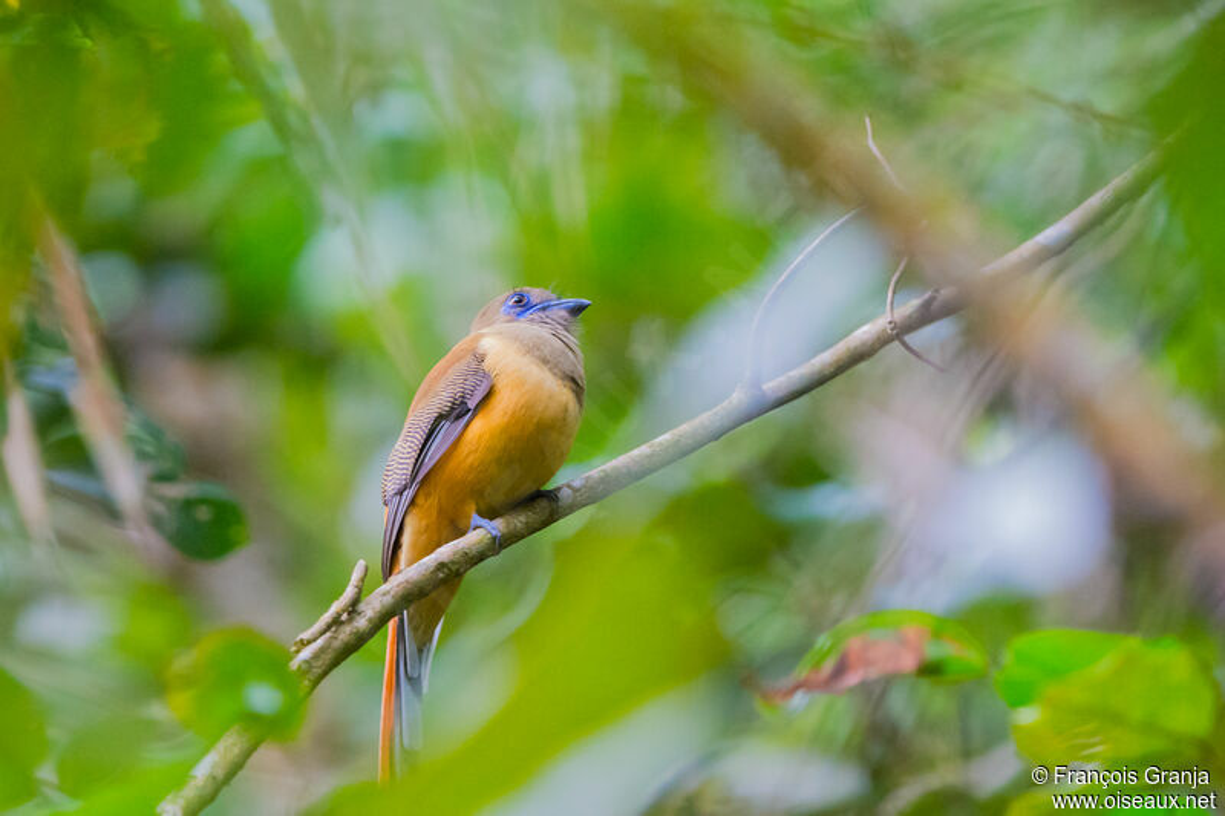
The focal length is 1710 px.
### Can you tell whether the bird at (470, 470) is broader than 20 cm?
No

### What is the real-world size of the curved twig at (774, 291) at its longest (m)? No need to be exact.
0.09 m

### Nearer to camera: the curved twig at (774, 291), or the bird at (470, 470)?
The curved twig

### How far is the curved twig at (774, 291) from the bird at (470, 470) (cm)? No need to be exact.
23 cm

